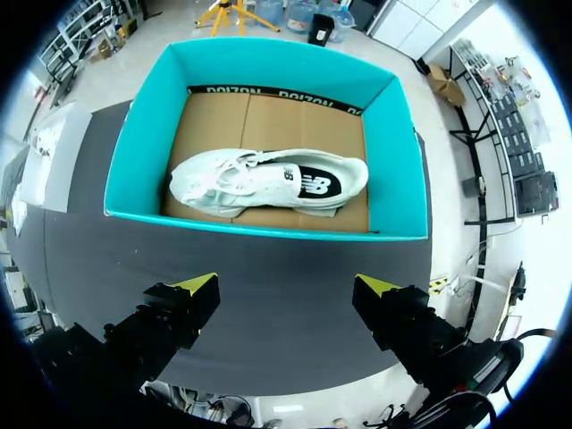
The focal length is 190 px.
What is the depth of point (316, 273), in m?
0.33
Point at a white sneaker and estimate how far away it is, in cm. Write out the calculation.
Position in the image: (268, 181)
Opposite edges: (269, 151), (269, 206)
Span in pixels = 206 - 151 = 55 px
True span ≈ 7.2 cm
Distance from the camera = focal length * true span / span in pixels = 190 * 7.2 / 55 = 24.9 cm
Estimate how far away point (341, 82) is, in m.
0.28
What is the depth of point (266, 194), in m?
0.24
